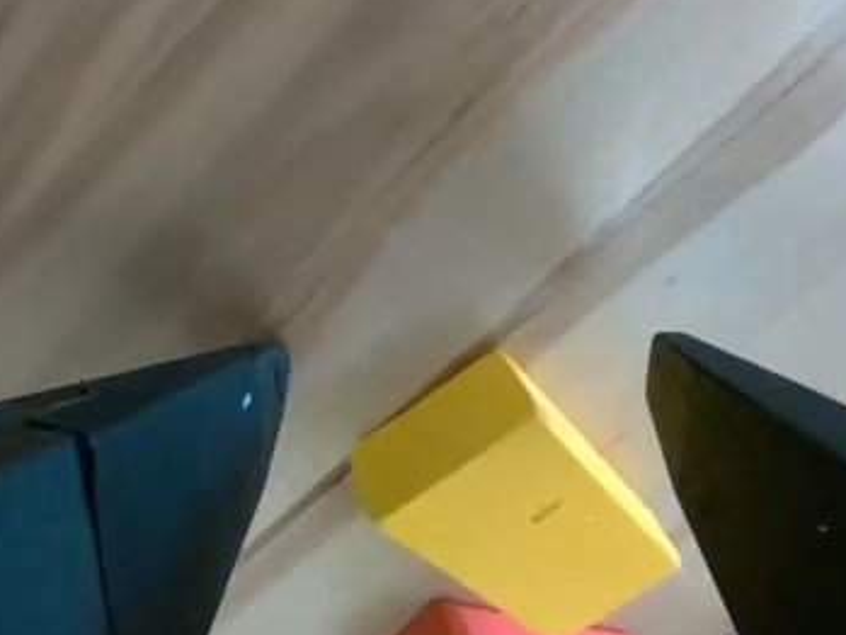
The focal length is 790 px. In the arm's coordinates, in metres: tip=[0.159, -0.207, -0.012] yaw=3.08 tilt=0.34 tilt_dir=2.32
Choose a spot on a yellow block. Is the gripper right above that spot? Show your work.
Yellow block: at (519, 502)
Going straight down, the gripper lands at: (445, 361)
Gap right in the picture ~ 0.007 m
Gap up in the picture ~ -0.018 m
Picture right, in the arm's axes = (cos(yaw), sin(yaw)) = (cos(3.08), sin(3.08)) = (-0.998, 0.062)
Picture up, in the arm's axes = (-sin(yaw), cos(yaw)) = (-0.062, -0.998)
Move = gap right * picture right + gap up * picture up = 0.007 * (-0.998, 0.062) + (-0.018) * (-0.062, -0.998) = (-0.006, 0.018) m
New position = tip + move = (0.159, -0.207) + (-0.006, 0.018) = (0.153, -0.189) m
Distance to move = sqrt((-0.006)**2 + 0.018**2) = 0.019 m
Lined up (within 0.02 m)? 0.019 < 0.02, so yes
